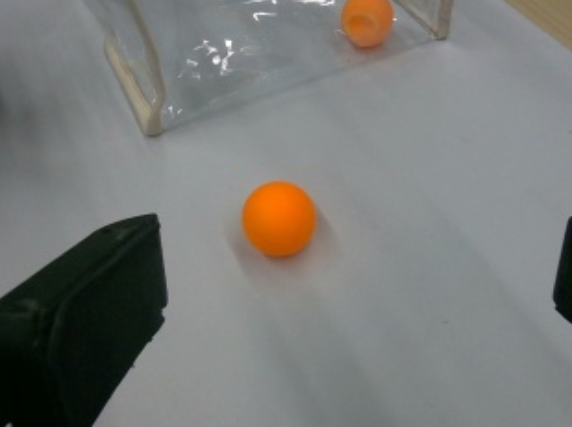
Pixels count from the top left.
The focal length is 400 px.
Is the loose ball nearer the camera than the bag, or is it the reverse?
loose ball
For my lab report, what is the width of the loose ball, in m?
0.038
